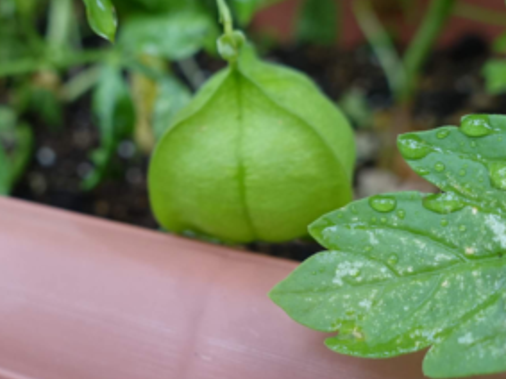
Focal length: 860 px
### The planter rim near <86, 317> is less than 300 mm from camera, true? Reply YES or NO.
YES.

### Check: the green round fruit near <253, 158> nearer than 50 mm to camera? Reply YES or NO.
NO.

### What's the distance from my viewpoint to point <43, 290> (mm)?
130 mm.

